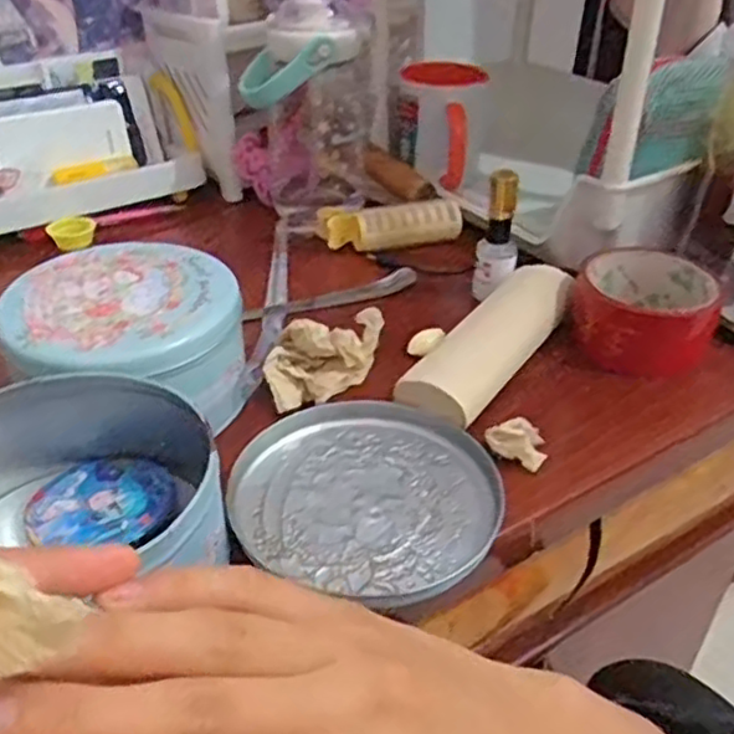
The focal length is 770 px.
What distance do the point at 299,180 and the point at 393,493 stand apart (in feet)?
1.178

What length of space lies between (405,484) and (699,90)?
13.46 inches

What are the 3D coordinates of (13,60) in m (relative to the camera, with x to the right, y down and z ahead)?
(-0.315, -0.273, 0.682)

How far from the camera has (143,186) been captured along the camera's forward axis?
0.665 metres

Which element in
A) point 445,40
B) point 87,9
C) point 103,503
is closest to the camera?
point 103,503

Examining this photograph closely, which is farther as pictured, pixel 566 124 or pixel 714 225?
pixel 566 124

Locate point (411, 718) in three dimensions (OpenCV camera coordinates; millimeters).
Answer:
(11, 83, 180)

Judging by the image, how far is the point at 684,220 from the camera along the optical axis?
56.7 cm

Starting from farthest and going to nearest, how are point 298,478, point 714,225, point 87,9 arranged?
point 87,9 → point 714,225 → point 298,478

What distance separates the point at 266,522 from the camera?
1.241 feet

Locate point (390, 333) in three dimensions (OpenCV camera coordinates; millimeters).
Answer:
(18, -25, 587)

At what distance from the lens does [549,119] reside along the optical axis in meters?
0.772

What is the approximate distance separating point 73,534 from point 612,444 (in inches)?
11.39

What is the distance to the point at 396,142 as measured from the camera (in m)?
0.719

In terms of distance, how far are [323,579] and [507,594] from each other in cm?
14.8

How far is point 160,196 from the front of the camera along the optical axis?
672 mm

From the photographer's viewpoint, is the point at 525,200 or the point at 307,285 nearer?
the point at 307,285

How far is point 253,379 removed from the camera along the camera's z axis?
442mm

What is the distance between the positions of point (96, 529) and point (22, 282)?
0.157 meters

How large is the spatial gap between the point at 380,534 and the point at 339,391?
0.118 metres

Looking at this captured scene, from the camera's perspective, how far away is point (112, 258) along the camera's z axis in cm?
45.6

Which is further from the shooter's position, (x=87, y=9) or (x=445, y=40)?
(x=445, y=40)

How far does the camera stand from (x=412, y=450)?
42.3cm
